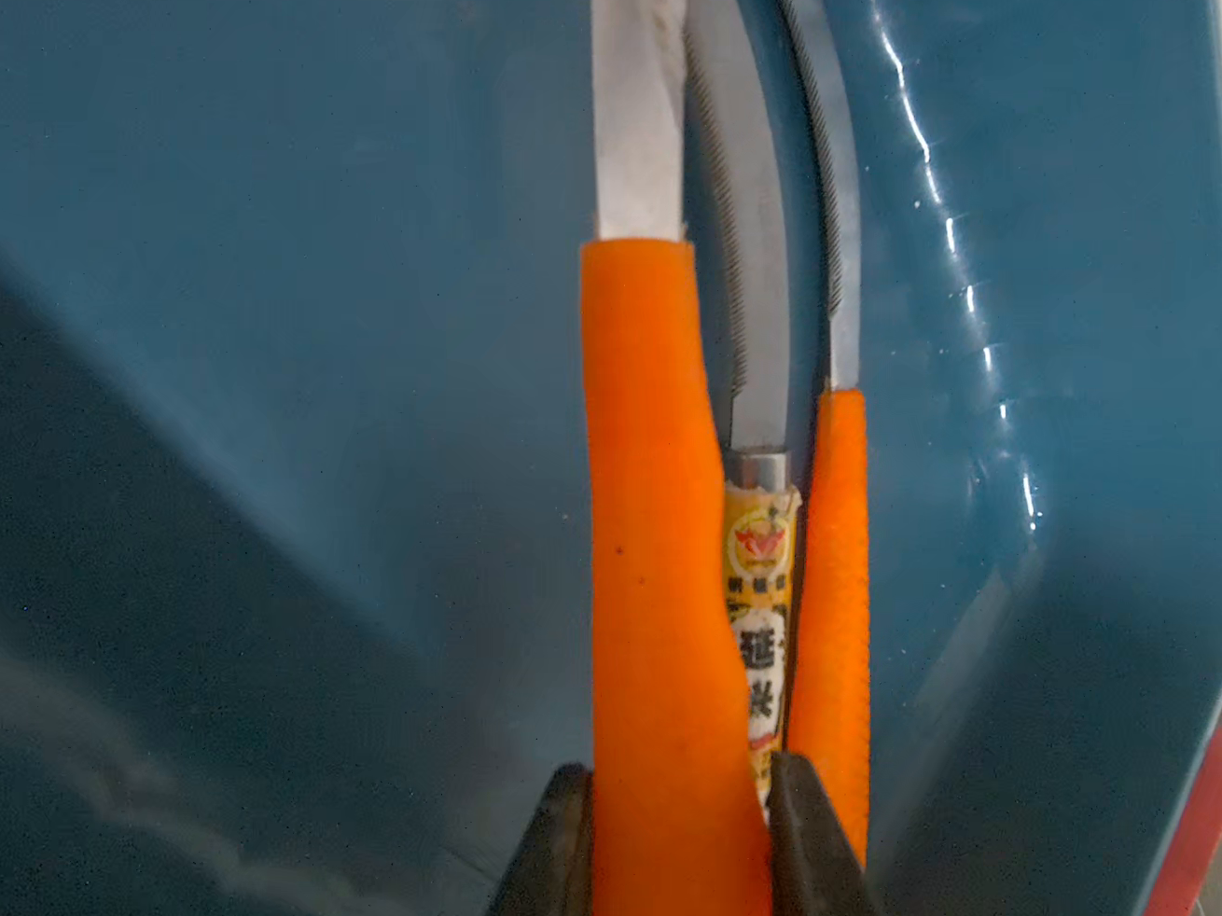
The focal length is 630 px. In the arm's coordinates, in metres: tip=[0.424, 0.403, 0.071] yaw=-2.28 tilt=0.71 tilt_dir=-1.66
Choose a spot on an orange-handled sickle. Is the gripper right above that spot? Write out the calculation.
Orange-handled sickle: pixel (681, 851)
Spot straight below the gripper: (561, 678)
Offset right in the image ≈ -0.011 m (measured in the arm's xy plane; from this camera angle, the point appears right of the landing spot)
Offset up in the image ≈ 0.005 m (measured in the arm's xy plane; from this camera angle, the point appears below the landing spot)
Image right, in the arm's axes = (cos(yaw), sin(yaw)) = (cos(-2.28), sin(-2.28)) = (-0.651, -0.759)
Image up, in the arm's axes = (-sin(yaw), cos(yaw)) = (0.759, -0.651)
Move = offset right × image right + offset up × image up = -0.011 × (-0.651, -0.759) + 0.005 × (0.759, -0.651) = (0.011, 0.005) m
Target = tip + move = (0.424, 0.403) + (0.011, 0.005) = (0.435, 0.408) m
Distance to move = √(0.011² + 0.005²) = 0.012 m
Lined up (within 0.02 m)? 0.012 < 0.02, so yes
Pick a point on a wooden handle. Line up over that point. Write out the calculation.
Wooden handle: pixel (830, 691)
Spot straight below the gripper: (561, 678)
Offset right in the image ≈ 0.070 m
Offset up in the image ≈ -0.016 m
Image right, in the arm's axes = (cos(yaw), sin(yaw)) = (cos(-2.28), sin(-2.28)) = (-0.651, -0.759)
Image up, in the arm's axes = (-sin(yaw), cos(yaw)) = (0.759, -0.651)
Move = offset right × image right + offset up × image up = 0.070 × (-0.651, -0.759) + (-0.016) × (0.759, -0.651) = (-0.058, -0.043) m
Target = tip + move = (0.424, 0.403) + (-0.058, -0.043) = (0.366, 0.360) m
Distance to move = √((-0.058)² + (-0.043)²) = 0.072 m
Lined up before the move (within 0.02 m)? 0.072 ≥ 0.02, so no
